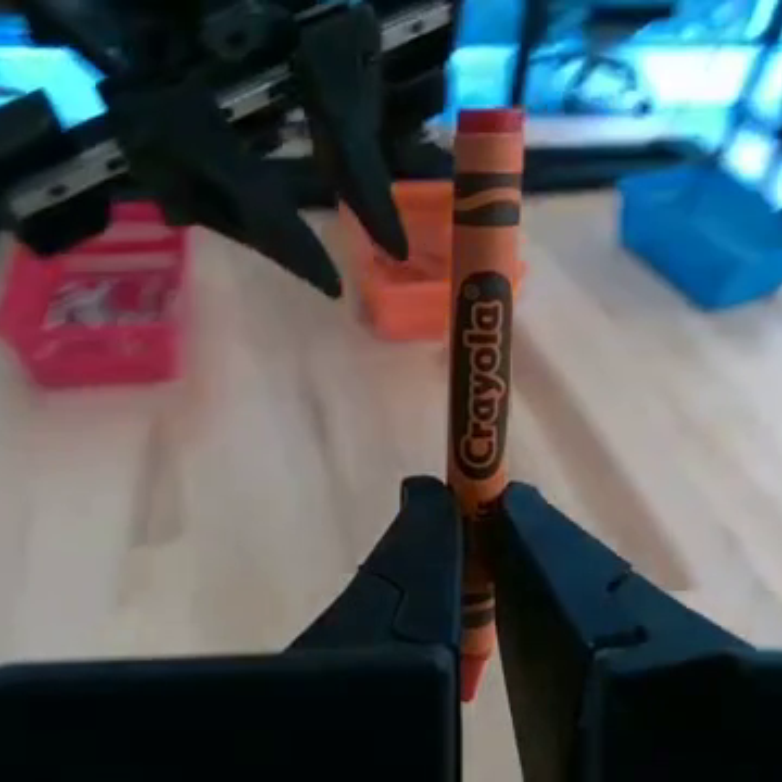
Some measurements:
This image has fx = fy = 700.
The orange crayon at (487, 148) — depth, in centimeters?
8.3cm
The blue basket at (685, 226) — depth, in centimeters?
58.9cm
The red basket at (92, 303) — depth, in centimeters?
50.8cm
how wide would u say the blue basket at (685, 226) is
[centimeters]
16.0cm
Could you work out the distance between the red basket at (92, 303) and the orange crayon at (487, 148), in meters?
0.493m
